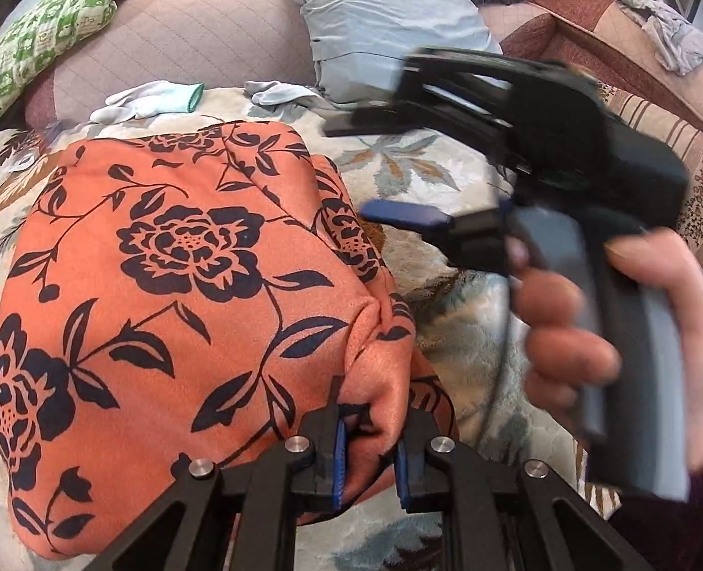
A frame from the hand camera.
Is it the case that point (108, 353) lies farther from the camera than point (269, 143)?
no
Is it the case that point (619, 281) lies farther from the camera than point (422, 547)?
no
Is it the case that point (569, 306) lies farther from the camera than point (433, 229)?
no
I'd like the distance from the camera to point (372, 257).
0.173 m
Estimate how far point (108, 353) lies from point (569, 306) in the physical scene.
0.160 m
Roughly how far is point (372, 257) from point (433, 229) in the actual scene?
0.041 m
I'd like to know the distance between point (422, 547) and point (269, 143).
0.264 m
